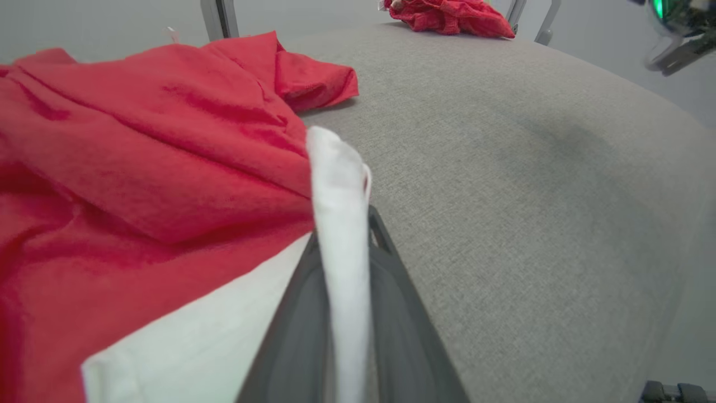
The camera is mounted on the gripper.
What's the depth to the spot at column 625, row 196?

19.3 centimeters

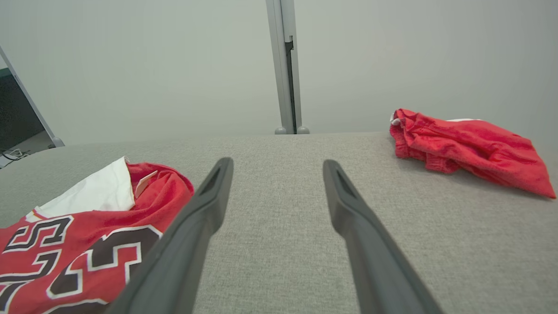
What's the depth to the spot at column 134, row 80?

73.5 centimeters

